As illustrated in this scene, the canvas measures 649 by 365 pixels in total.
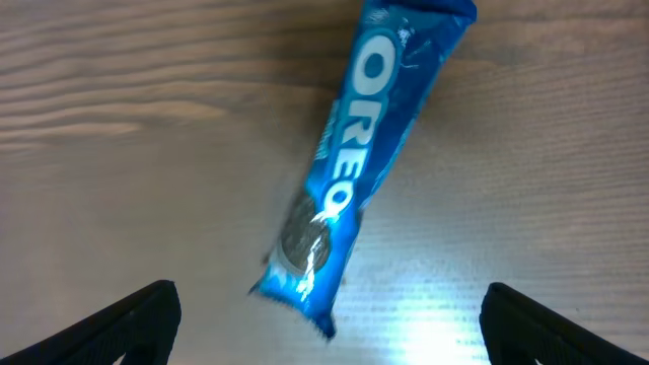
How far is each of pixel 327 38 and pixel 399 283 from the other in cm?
15.6

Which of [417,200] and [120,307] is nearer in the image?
[120,307]

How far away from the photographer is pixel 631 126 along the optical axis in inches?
6.99

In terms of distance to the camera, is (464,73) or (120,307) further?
(464,73)

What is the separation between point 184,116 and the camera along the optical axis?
0.21m

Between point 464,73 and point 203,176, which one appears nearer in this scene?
point 464,73

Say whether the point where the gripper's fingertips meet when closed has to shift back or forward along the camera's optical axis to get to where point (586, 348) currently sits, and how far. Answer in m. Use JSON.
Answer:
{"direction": "back", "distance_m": 0.037}

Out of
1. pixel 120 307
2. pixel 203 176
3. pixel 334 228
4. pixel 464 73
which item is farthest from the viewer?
pixel 203 176

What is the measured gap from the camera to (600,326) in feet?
0.63

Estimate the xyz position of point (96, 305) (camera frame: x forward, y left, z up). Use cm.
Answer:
(23.9, 16.9, -9.0)

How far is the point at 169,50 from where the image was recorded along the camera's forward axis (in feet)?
0.68

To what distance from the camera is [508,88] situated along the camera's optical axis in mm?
184

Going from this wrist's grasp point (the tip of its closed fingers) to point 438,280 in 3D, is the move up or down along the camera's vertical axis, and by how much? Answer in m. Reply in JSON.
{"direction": "down", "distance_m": 0.026}

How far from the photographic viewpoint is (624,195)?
0.598 feet

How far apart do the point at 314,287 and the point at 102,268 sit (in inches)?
6.61

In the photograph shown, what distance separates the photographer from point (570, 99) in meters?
0.18

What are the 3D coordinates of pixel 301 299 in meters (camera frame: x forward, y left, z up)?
(0.171, 0.013, -0.061)

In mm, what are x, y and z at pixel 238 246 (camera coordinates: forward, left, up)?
(218, 58, -42)

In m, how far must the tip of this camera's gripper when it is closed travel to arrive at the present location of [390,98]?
0.10

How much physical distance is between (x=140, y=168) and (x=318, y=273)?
0.471 ft

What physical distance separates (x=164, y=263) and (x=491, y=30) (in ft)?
0.82

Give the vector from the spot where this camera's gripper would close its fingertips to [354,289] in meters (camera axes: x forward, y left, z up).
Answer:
(0.115, -0.019, -0.035)

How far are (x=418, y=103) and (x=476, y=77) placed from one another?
48 millimetres

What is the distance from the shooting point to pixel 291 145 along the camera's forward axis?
0.20 metres

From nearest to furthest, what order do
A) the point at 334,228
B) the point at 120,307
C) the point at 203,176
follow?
the point at 120,307, the point at 334,228, the point at 203,176

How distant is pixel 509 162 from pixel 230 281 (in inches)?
7.48

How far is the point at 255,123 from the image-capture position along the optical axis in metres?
0.21
